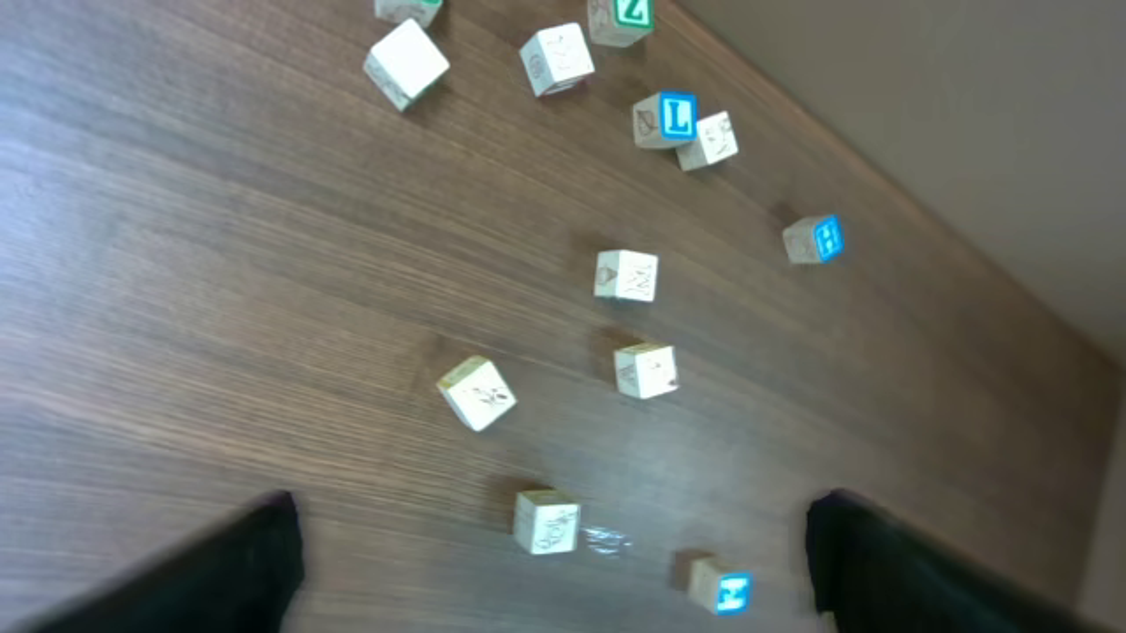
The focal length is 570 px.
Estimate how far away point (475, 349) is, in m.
0.35
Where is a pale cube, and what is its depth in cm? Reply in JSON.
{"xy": [646, 377], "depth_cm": 37.7}
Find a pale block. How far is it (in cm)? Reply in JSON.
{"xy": [475, 389], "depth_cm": 32.3}
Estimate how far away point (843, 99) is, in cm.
45.4
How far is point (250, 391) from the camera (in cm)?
29.7
